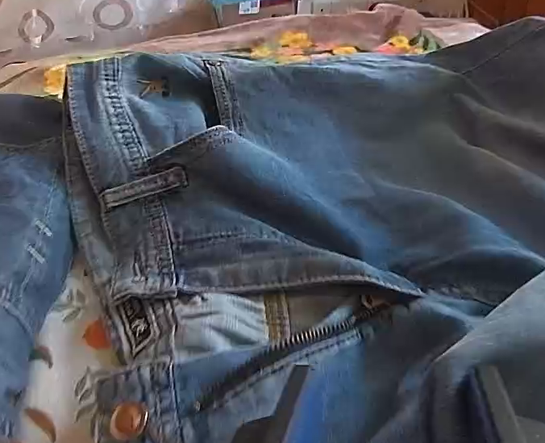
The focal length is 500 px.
Input: Is the surface at x=499, y=144 farther from the camera than the surface at x=141, y=366?
Output: yes
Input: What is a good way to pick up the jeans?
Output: Pinch the thick waistband firmly and lift slowly, keeping clear of the metal zipper teeth.
Input: Compute the norm of the vector from the surface at x=22, y=73 to the point near x=253, y=8. Answer in metres. Tell me briefly.
Output: 0.881 m or so.
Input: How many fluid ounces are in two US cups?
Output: Two US cups hold 16 US fluid ounces.
Input: Figure out whether the point near x=253, y=8 or the surface at x=340, y=309 is nearer the camera. Answer in a sentence.
Output: It's the surface at x=340, y=309.
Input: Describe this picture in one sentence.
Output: A pair of blue jeans with the fly unzipped lies on a floral-patterned cloth, with more denim at the left and the tips of a gripper at the bottom edge.
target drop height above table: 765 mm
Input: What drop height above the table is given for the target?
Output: The given drop height is 765 mm.
Input: What depth would a depth sensor at the camera report for the surface at x=309, y=194 in metres? Tell me briefly.
Output: Looks like 0.265 m.
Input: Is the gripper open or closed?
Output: The gripper is open, with a gap between its two fingers.
